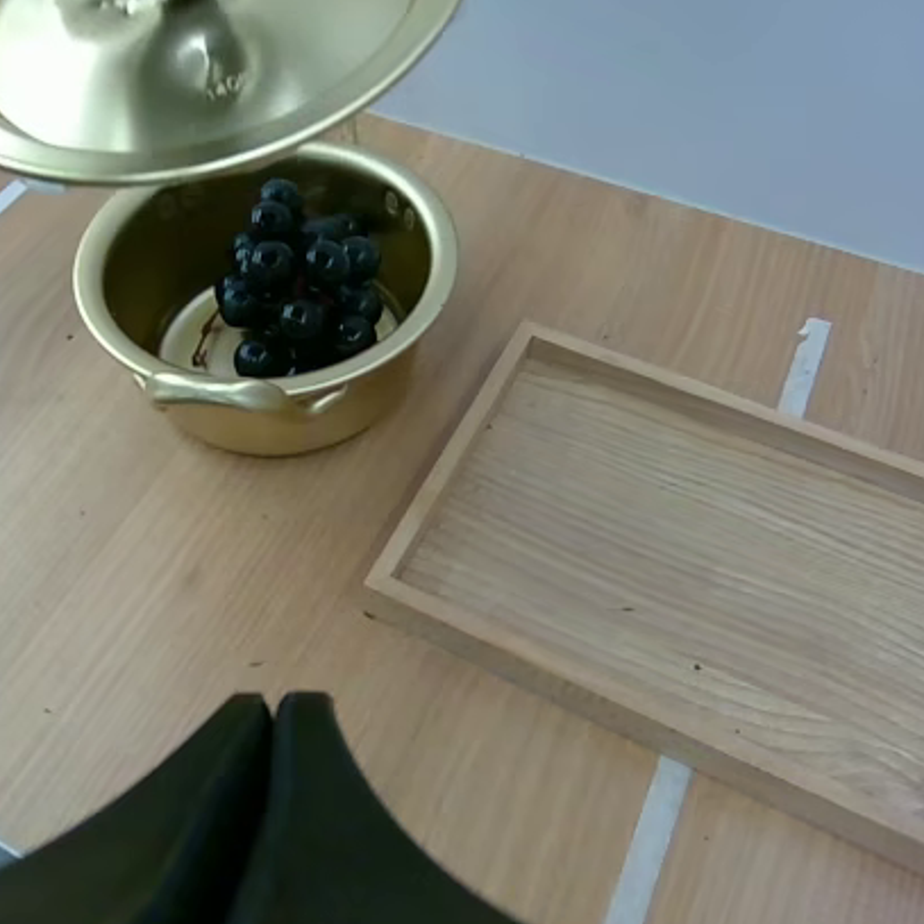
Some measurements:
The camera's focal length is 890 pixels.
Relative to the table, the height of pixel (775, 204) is 1.5 centimeters.
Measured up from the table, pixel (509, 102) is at 3.2 centimeters.
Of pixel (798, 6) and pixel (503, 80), pixel (503, 80) is lower.
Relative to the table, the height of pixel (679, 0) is 10.9 centimeters.
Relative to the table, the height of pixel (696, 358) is 0.0 centimeters.
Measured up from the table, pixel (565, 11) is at 9.1 centimeters.
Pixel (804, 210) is 1.6 centimeters above the table.
